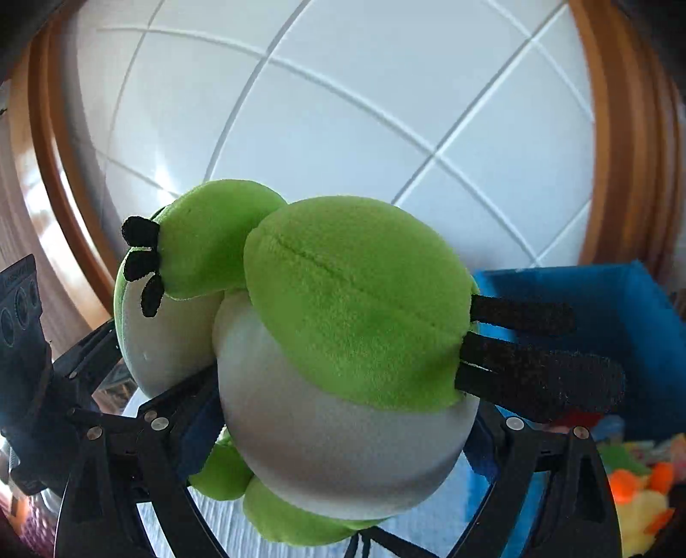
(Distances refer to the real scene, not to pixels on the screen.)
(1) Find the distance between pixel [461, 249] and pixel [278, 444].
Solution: ~706mm.
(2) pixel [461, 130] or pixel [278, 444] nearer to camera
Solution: Pixel [278, 444].
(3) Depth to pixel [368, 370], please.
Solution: ~66mm.
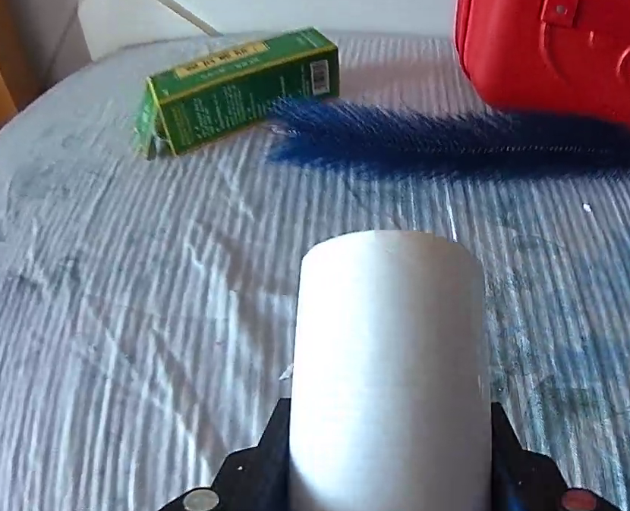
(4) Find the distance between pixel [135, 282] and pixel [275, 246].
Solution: ~96mm.
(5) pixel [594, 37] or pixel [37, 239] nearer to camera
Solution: Pixel [594, 37].
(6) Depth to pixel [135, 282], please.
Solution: ~291mm.
